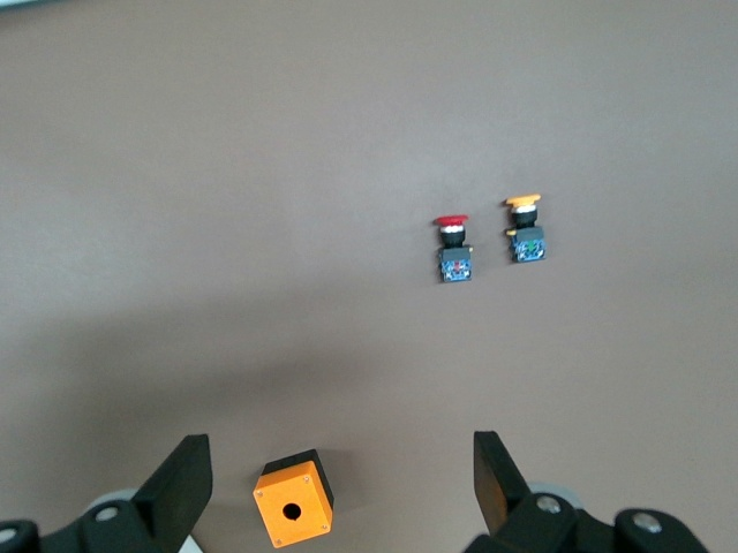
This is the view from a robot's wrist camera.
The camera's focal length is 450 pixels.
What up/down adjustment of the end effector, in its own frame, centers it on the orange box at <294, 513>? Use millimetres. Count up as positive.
-260
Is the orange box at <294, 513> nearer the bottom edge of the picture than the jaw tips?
yes
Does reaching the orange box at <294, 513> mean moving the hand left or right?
left
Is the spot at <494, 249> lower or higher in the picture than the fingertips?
higher
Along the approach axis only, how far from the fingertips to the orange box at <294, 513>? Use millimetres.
336
